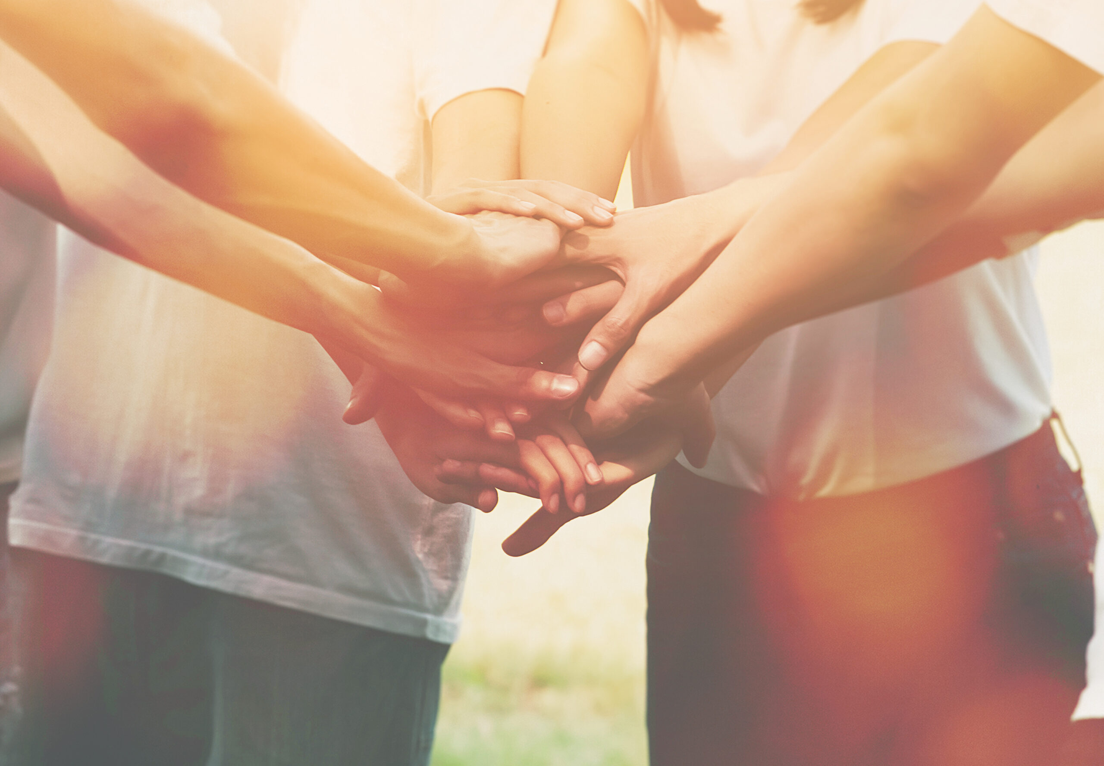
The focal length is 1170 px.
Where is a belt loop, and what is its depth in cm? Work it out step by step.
Position in the image: (1067, 440)
Endpoints: (1052, 410), (1081, 477)
Size in pixels = √((1081 − 1052)² + (477 − 410)²) = 73 px
Real size ≈ 5.5 cm
Distance from the camera = focal length × real size / size in pixels = 1170 × 5.5 / 73 = 88.2 cm
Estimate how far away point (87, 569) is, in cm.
98.1
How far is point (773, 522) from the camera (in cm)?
93.7
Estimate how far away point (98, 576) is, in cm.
98.0
